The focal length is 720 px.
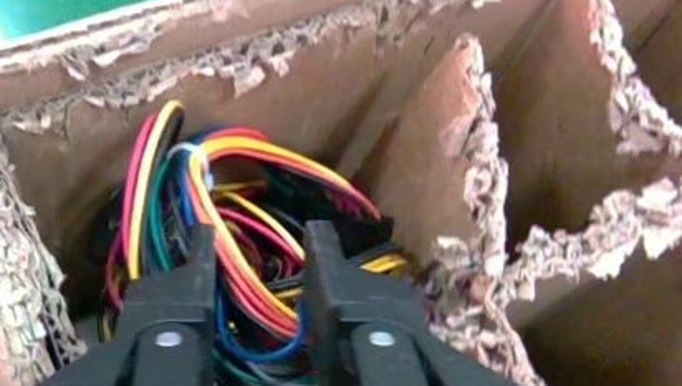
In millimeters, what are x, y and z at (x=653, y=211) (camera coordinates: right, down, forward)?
(88, 6, 223)

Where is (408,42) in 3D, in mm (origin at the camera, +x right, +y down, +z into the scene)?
(22, -51, 259)

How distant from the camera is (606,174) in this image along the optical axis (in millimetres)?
265

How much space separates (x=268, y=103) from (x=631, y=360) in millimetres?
164

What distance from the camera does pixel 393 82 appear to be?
27.0cm

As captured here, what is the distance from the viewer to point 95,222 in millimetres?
229

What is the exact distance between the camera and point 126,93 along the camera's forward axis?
7.82 inches

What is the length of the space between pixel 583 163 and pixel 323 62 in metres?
0.104

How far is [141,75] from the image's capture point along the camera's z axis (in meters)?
0.201

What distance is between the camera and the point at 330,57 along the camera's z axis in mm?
239

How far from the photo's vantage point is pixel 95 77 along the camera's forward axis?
193 millimetres

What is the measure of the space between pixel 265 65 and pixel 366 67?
0.152ft

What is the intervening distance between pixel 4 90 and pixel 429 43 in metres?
0.150

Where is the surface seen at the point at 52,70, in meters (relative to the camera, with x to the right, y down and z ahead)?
(-0.076, -0.032, 0.182)

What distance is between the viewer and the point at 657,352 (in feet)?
0.887

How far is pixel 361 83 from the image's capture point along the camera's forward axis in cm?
25.9

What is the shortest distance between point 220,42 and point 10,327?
10.7cm
